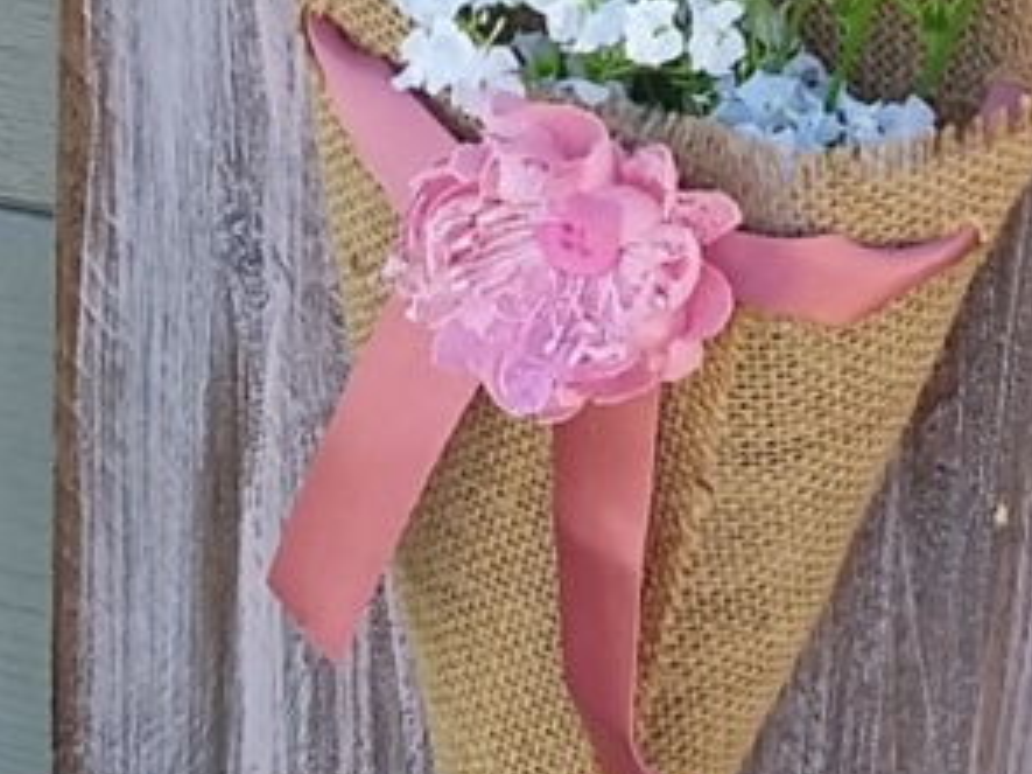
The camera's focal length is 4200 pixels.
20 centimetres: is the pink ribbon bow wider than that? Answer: no
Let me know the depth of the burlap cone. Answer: about 63.0 centimetres
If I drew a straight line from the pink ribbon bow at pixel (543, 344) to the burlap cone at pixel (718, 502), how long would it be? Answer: about 5.3 centimetres
